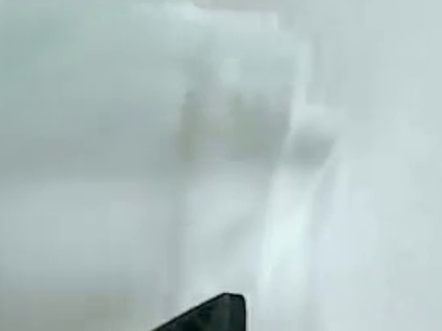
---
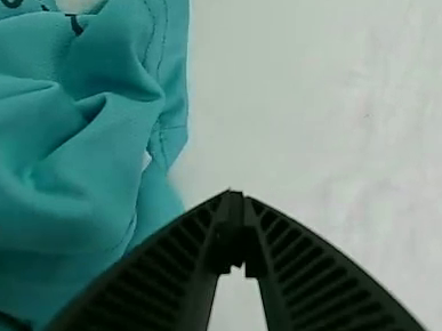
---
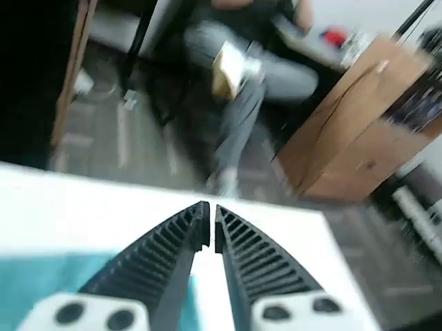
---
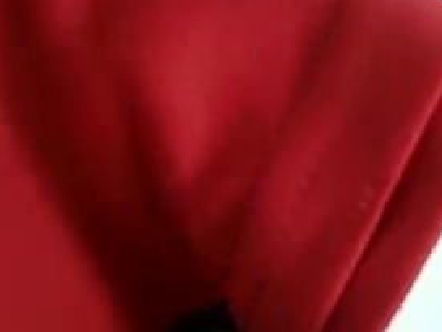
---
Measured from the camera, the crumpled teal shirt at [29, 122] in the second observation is sixteen centimetres away.
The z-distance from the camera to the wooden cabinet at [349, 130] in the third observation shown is one hundred forty-five centimetres.
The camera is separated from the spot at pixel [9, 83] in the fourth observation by fourteen centimetres.
